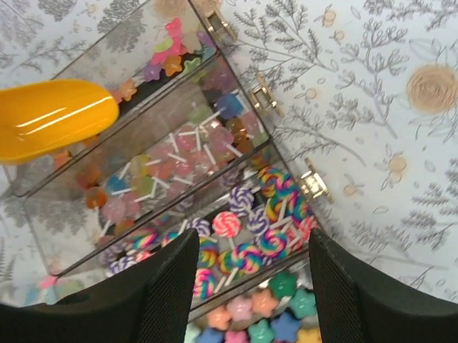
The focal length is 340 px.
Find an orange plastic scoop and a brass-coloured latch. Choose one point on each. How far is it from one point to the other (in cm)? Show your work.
Orange plastic scoop: pixel (30, 121), depth ~ 28.1 cm
Brass-coloured latch: pixel (312, 185), depth ~ 28.5 cm
Gap across the image ~ 24.0 cm
Depth gap = 28.5 - 28.1 = 0.4 cm
Distance = sqrt(gap across the image**2 + depth gap**2) = sqrt(24.0**2 + 0.4**2) = 24.0 cm
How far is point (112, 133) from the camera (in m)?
0.313
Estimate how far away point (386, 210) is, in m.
0.275
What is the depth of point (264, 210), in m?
0.294
